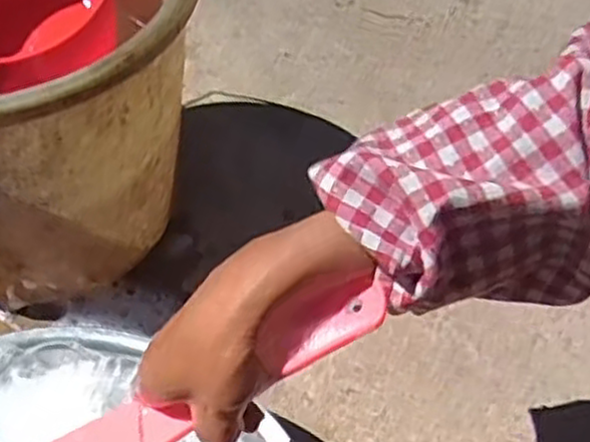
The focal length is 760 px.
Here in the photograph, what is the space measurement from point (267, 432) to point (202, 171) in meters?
0.338

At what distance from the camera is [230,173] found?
0.793 m

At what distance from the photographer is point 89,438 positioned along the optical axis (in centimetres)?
42.8

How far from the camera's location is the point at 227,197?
0.769 metres

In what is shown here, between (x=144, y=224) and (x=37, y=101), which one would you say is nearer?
(x=37, y=101)

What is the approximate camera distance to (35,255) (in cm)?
60.5

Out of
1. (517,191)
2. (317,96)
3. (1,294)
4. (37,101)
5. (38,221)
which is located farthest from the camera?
(317,96)

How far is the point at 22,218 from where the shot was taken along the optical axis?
1.830 feet

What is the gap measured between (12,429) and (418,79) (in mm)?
626

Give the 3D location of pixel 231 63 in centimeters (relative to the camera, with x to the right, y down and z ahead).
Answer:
(-7.9, -19.3, 93.1)

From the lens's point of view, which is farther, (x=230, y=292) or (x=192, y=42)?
(x=192, y=42)

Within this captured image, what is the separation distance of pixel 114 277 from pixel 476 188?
439mm

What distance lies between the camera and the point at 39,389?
0.552 meters

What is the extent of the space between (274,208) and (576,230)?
444mm

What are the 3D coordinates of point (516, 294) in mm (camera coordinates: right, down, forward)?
(119, 40, 421)

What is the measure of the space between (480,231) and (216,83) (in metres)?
0.616

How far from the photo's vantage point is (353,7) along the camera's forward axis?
101.2cm

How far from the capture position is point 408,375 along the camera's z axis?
2.201 feet

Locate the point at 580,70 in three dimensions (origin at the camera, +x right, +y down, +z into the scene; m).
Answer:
(0.122, -0.065, 0.340)

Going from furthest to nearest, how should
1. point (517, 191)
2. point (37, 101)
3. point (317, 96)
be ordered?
1. point (317, 96)
2. point (37, 101)
3. point (517, 191)

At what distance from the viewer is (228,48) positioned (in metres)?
0.956

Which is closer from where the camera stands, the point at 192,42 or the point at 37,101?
the point at 37,101

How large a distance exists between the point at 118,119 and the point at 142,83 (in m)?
0.032
